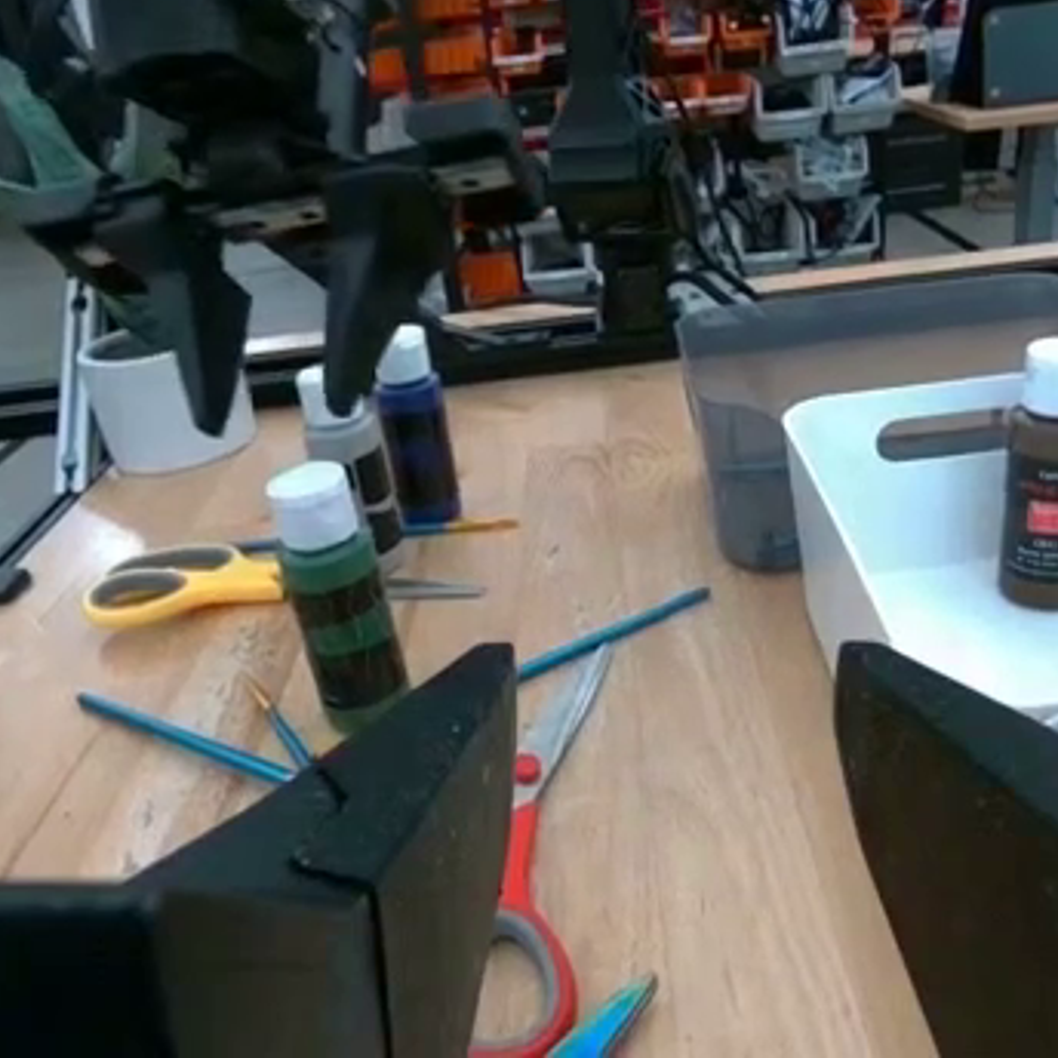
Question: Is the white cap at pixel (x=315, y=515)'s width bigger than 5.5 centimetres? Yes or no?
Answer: no

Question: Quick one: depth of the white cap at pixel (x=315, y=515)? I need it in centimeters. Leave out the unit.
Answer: 33.1

